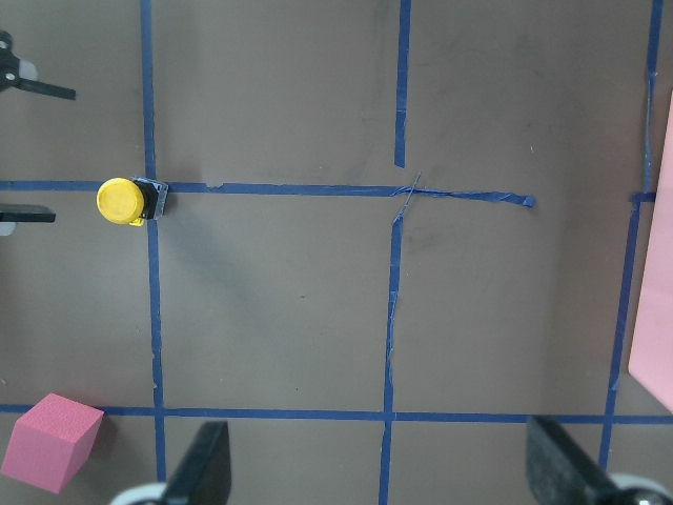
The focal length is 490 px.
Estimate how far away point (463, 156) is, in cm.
47.3
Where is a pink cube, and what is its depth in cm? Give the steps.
Location: (53, 439)
Opposite edges: (14, 429), (87, 455)
Apparent size = √((87 − 14)² + (455 − 429)²) = 77 px
True size ≈ 7.5 cm
Depth = focal length × true size ÷ apparent size = 490 × 7.5 ÷ 77 = 47.7 cm
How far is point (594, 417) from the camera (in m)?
0.52
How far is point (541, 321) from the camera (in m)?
0.50
